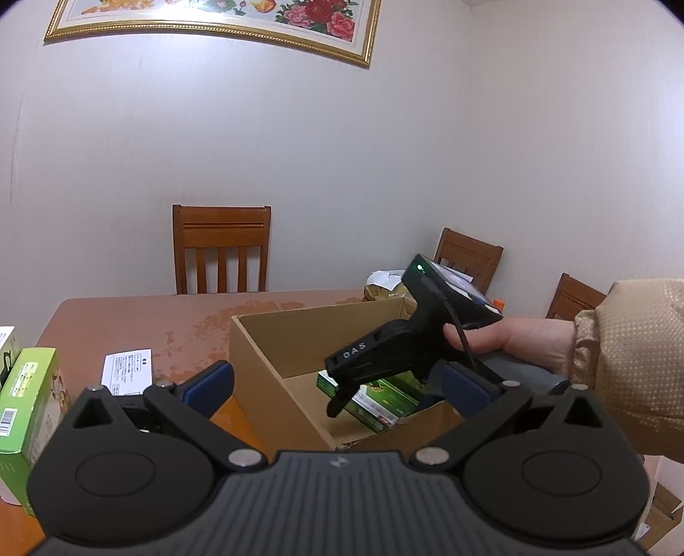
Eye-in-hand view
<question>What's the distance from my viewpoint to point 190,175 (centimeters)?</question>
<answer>about 100.0 centimeters</answer>
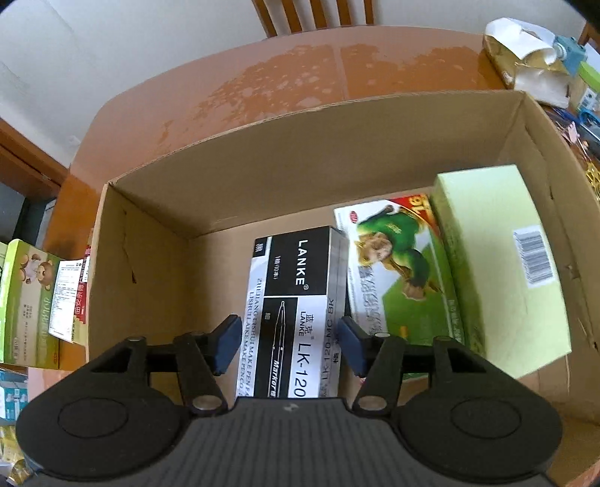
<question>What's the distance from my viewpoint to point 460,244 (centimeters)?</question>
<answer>about 13.7 centimeters</answer>
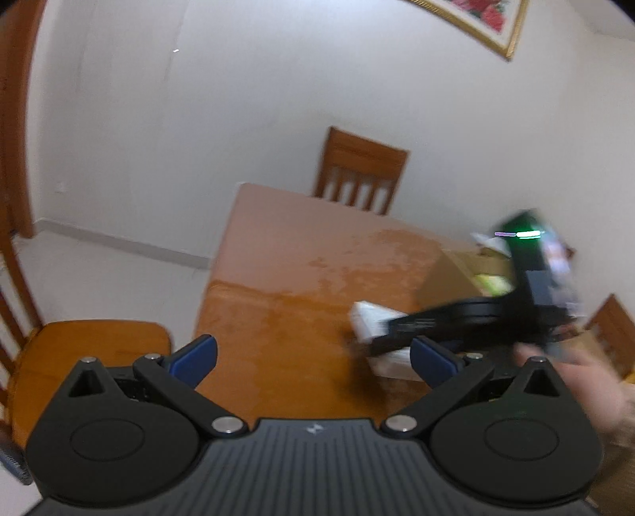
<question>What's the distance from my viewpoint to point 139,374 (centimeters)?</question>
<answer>about 7.9 centimeters</answer>
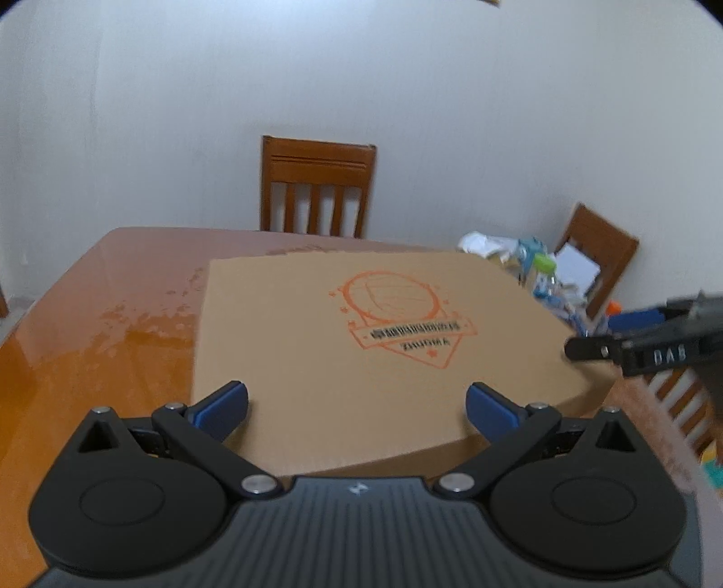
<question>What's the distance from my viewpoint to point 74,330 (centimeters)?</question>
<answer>about 30.8 centimeters</answer>
